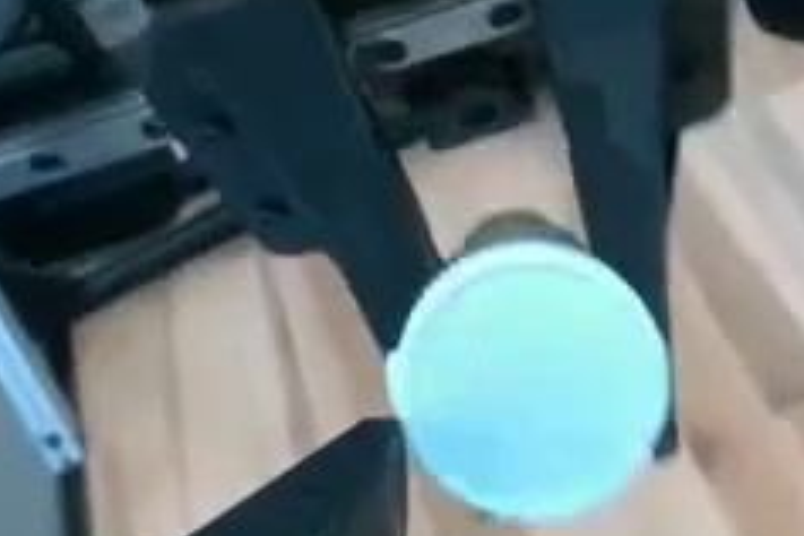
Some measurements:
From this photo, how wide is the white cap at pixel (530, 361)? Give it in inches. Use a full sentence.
The real-world width of the white cap at pixel (530, 361) is close to 1 in.
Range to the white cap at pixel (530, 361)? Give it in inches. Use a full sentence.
The white cap at pixel (530, 361) has a depth from the camera of 4 in.
